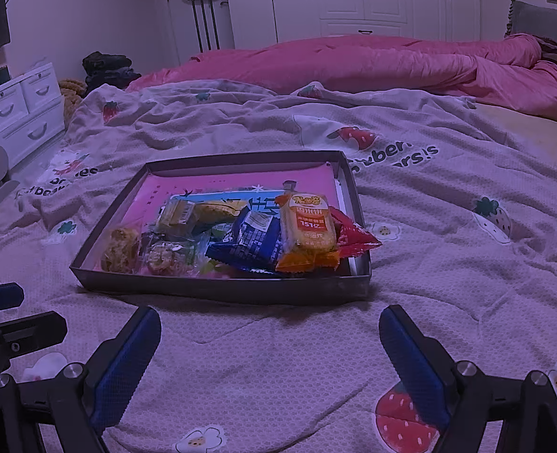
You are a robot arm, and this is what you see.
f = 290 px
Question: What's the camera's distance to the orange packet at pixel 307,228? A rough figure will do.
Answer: 0.23 metres.

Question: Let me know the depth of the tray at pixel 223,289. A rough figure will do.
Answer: 0.24 metres.

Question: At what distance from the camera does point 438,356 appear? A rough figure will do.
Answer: 0.07 metres.

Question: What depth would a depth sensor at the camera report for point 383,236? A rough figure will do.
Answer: 0.30 metres.

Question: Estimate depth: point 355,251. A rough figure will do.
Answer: 0.23 metres.

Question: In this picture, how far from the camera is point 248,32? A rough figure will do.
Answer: 2.21 metres.

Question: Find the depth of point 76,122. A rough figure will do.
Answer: 0.63 metres.

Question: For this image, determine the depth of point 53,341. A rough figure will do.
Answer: 0.11 metres.

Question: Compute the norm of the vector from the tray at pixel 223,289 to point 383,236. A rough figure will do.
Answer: 0.17 metres.

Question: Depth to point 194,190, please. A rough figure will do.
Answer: 0.39 metres.

